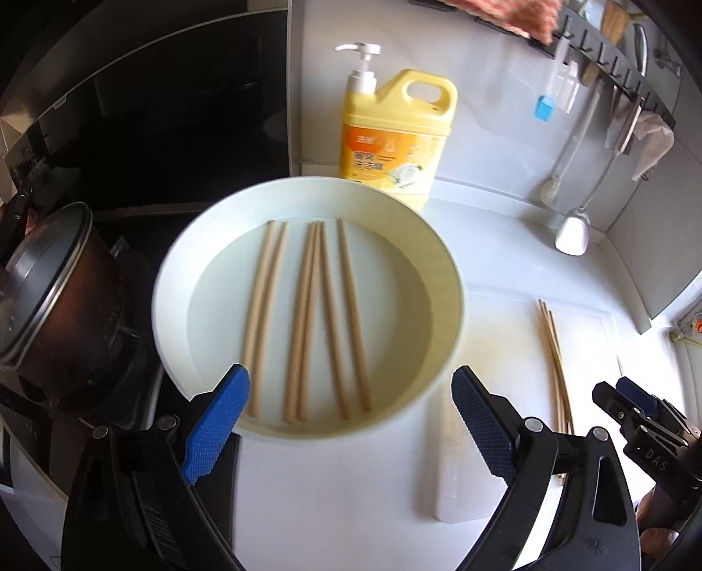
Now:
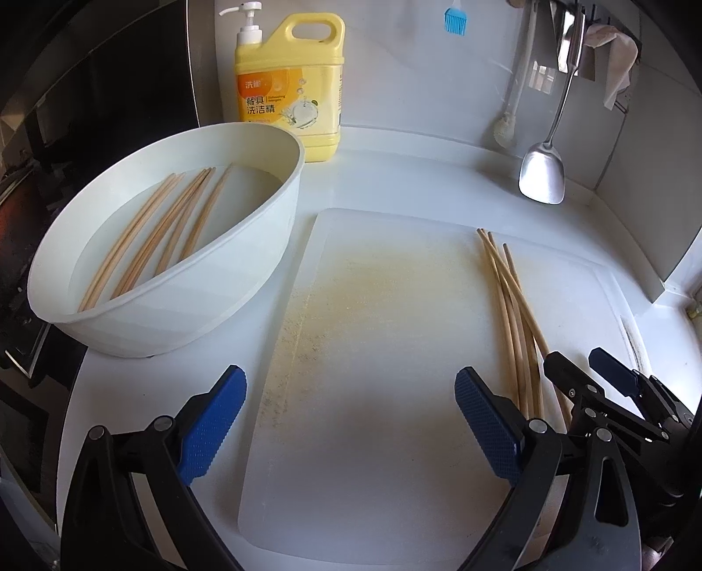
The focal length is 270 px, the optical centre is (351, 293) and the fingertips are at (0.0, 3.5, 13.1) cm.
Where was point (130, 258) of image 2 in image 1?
[286, 314]
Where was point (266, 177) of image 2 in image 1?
[384, 243]
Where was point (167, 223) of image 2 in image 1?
[308, 279]
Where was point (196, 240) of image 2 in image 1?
[355, 304]
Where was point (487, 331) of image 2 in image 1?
[543, 384]
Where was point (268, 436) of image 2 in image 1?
[451, 459]
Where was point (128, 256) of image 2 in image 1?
[280, 312]
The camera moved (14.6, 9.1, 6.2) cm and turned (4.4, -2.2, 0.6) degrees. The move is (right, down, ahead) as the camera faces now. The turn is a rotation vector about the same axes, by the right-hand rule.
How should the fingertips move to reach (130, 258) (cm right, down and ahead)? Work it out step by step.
In image 1: (286, 314)
Lens distortion: too large to triangulate
Estimated depth ≈ 18.2 cm
Right of the camera ≈ -19.9 cm
Down from the camera ≈ -3.2 cm
From the fingertips = (right, down, depth) − fingertips = (-19.9, -3.2, 18.2) − (0.0, 3.5, 13.1) = (-19.9, -6.7, 5.1) cm
Between the fingers? no
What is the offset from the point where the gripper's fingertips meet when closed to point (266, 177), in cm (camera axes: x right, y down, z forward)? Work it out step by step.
In image 1: (384, 243)
Lens distortion: too large to triangulate
Estimated depth ≈ 26.5 cm
Right of the camera ≈ -9.3 cm
Down from the camera ≈ -12.8 cm
From the fingertips = (right, down, depth) − fingertips = (-9.3, -12.8, 26.5) − (0.0, 3.5, 13.1) = (-9.3, -16.3, 13.4) cm
Between the fingers? no
